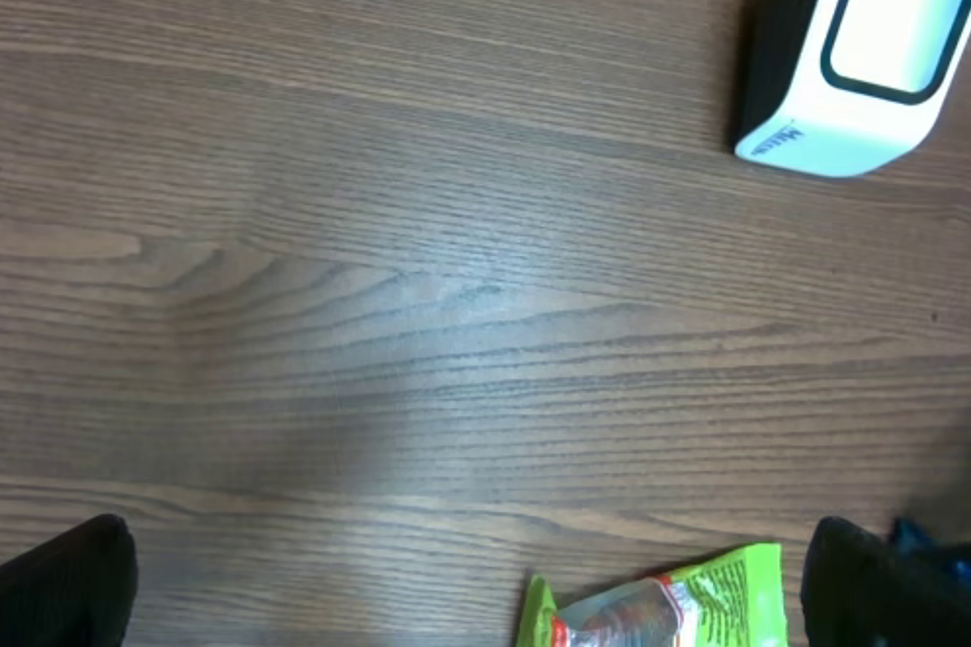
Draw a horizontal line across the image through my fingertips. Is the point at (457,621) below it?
yes
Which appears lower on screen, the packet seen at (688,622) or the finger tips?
the packet seen at (688,622)
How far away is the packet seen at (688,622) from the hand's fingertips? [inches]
12.3
